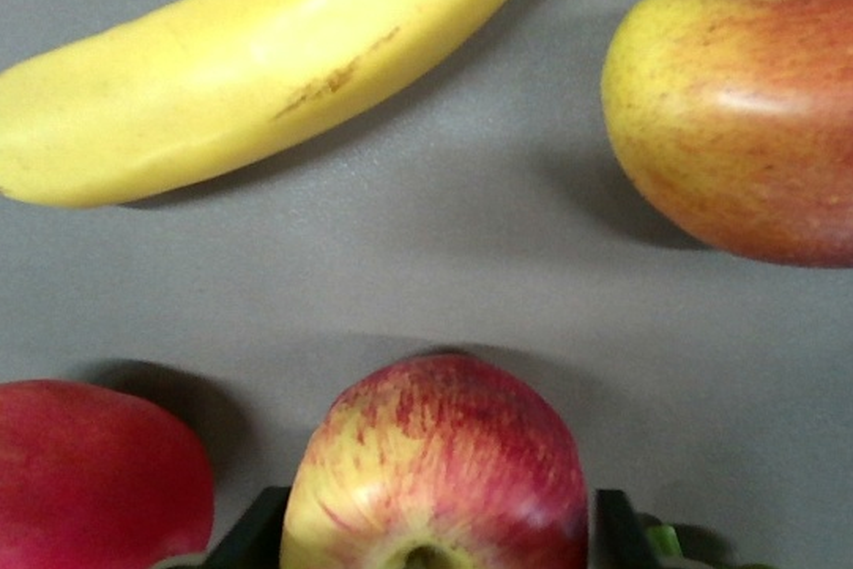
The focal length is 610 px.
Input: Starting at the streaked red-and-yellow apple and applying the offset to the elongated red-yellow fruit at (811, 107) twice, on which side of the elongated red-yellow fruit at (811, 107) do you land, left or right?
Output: right
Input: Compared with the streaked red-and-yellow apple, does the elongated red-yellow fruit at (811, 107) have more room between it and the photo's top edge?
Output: no
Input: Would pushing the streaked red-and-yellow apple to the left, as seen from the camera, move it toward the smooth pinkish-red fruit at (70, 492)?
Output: yes
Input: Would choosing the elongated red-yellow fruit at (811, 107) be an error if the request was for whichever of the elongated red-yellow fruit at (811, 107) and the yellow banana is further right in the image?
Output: no
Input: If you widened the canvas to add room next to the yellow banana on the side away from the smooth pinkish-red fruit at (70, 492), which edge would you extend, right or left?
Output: right
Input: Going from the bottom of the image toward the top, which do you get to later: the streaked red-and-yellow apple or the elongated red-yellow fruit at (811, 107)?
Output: the elongated red-yellow fruit
